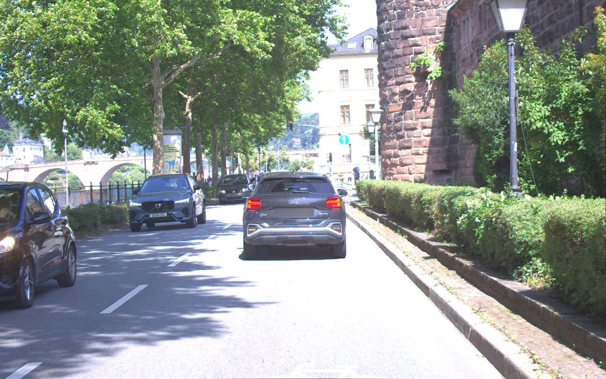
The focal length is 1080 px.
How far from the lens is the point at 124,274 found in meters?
16.5

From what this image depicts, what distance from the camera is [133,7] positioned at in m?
46.6

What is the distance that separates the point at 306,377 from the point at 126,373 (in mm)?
1382

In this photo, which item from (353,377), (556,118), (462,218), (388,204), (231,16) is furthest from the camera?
(231,16)

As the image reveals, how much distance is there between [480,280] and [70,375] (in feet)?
19.6

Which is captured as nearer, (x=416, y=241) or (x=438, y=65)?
(x=416, y=241)

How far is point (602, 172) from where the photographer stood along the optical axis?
24.3 m

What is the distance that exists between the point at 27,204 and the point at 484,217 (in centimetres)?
597

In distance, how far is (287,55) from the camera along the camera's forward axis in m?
57.8

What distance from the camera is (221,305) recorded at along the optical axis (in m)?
12.3

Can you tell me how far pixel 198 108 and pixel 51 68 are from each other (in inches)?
527

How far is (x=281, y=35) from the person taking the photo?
186 ft

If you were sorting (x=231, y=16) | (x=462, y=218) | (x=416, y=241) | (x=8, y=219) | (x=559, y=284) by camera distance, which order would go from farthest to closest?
(x=231, y=16) > (x=416, y=241) > (x=462, y=218) > (x=8, y=219) > (x=559, y=284)

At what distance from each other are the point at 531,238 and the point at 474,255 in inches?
154

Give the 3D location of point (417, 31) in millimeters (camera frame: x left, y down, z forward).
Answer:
(-5516, -7260, 51248)

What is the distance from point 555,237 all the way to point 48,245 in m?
6.47

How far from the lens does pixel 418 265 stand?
612 inches

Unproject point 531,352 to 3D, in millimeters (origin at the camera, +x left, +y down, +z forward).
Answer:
(-1718, 1231, 8055)

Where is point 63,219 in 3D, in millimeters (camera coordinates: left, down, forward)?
(2987, 416, 13593)

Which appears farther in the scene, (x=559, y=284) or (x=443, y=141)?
(x=443, y=141)

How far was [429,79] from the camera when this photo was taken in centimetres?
5151

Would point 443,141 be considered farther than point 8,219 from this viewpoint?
Yes

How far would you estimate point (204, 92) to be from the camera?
75349 mm
